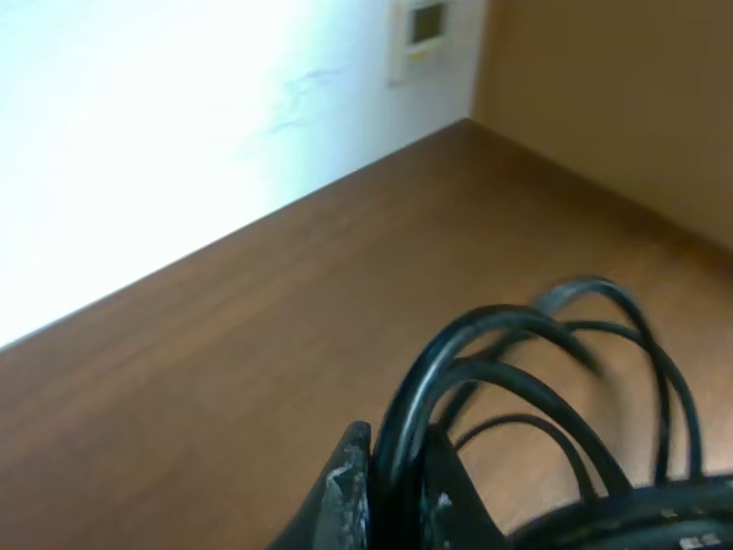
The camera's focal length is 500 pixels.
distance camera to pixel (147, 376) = 22.3 inches
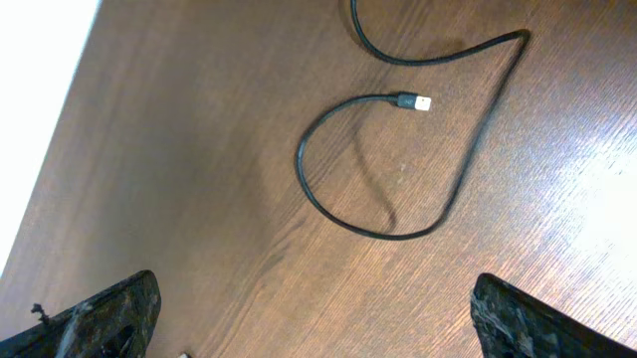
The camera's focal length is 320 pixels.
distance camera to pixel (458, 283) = 12.3 inches
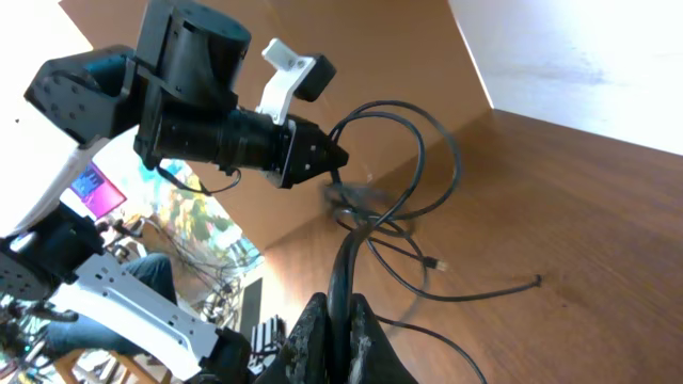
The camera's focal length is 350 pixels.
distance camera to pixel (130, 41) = 32.7 inches
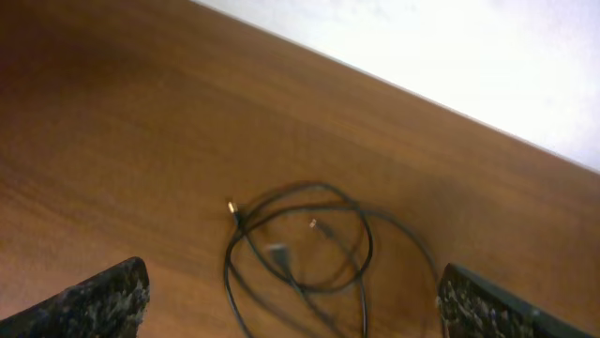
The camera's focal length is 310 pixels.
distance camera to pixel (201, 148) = 17.6 inches
